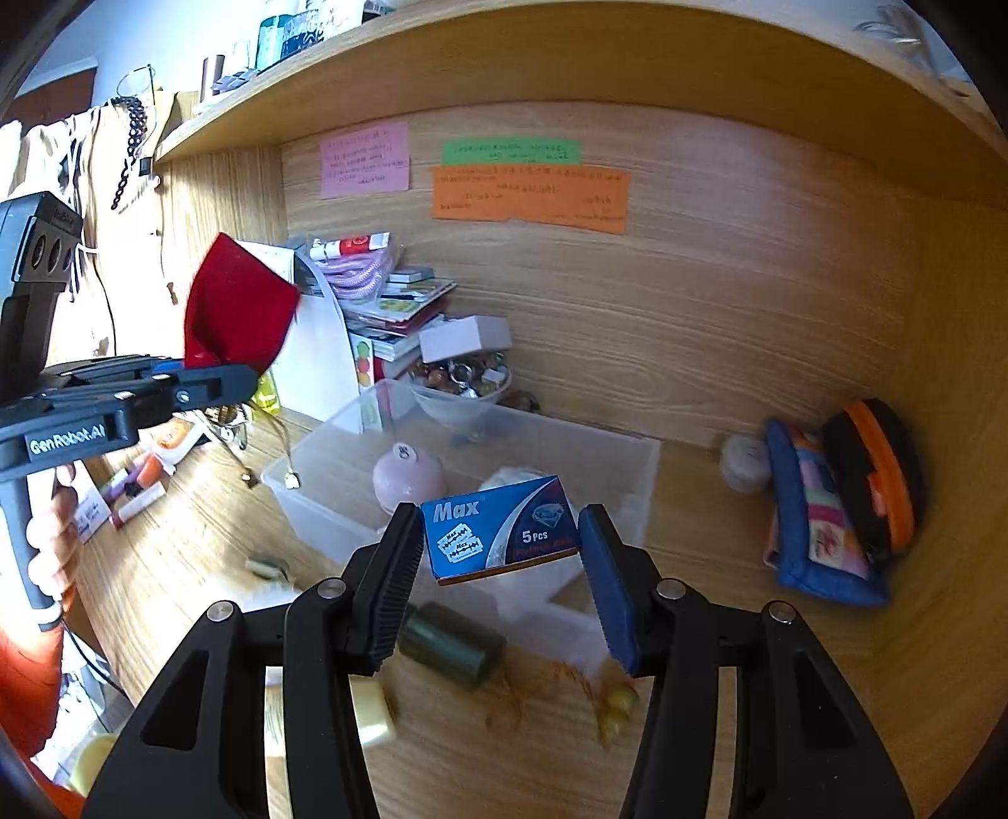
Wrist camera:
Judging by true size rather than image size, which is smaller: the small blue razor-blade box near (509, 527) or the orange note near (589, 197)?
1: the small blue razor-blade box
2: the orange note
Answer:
1
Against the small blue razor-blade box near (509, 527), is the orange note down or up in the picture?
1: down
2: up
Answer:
2
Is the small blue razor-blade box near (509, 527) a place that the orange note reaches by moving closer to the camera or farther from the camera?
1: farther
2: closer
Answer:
2
